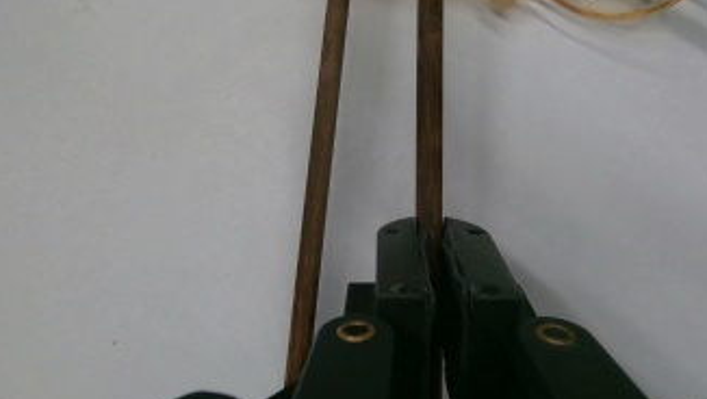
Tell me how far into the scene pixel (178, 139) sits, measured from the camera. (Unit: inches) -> 5.7 in
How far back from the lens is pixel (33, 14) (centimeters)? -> 17.7 cm
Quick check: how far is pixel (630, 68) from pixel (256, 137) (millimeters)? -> 113 mm
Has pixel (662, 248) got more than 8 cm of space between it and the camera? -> Yes
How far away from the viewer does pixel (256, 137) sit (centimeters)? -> 14.3 cm
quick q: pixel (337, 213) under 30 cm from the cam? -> Yes
